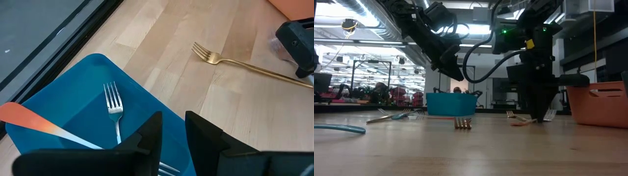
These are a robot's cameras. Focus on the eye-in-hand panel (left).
In the gripper's own coordinates, how far up or down is the orange handle at pixel (24, 117) from its approach axis?

Down by 3.0cm.

I need to center on the orange handle at pixel (24, 117). Shift left or right?

Left.

Left or right: where is the blue container at pixel (74, 112) relative to the jaws?

Left.

How far forward is the fork at pixel (114, 104), measured from the fingertips along where the gripper points?

About 11.4cm.

With 10cm more along my pointing direction, would I still be short of the orange handle at pixel (24, 117)? Return a boolean.

False

How much further along its pointing direction must the tool tip go to reach the level of the blue container at pixel (74, 112)?

About 10.9cm.

Figure out whether the fork at pixel (114, 104) lies left or right of the hand.

Left.

